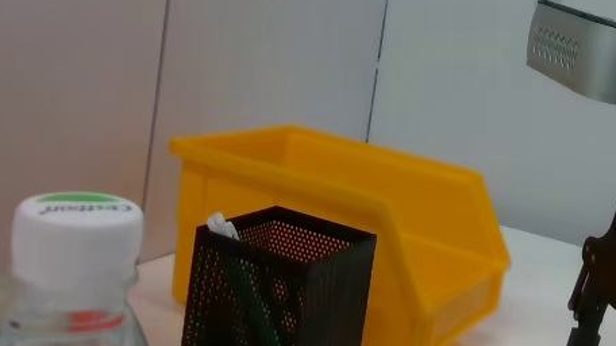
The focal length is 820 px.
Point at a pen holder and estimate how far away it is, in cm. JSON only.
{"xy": [276, 295], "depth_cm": 41.2}
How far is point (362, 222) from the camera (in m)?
0.513
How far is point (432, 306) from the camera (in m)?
0.506
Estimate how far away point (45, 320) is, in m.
0.213
